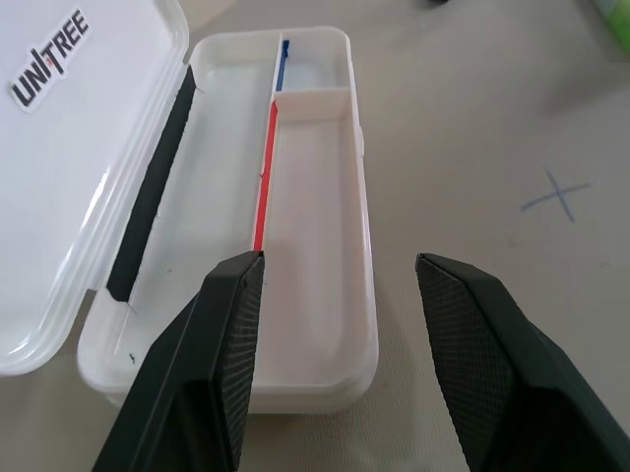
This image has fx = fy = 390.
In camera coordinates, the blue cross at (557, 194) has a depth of 173 millimetres.
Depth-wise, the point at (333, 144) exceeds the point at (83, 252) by 55 millimetres.
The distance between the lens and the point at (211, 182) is 193 millimetres.
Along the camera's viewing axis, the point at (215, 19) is 312 millimetres out.
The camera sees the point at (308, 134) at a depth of 202 millimetres.
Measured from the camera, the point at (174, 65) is 206 millimetres away.
